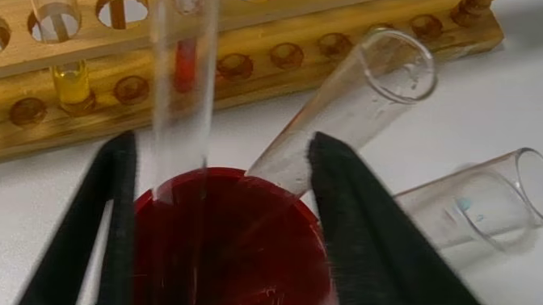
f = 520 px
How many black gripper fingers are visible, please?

There are two black gripper fingers.

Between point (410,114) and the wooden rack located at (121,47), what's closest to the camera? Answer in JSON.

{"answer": "wooden rack located at (121,47)"}

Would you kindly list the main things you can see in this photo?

Wooden rack, clear tubes, red round container, glass vessel, black gripper fingers, white surface

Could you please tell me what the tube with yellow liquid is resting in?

A wooden rack

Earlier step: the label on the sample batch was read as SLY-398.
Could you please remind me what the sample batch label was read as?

SLY-398

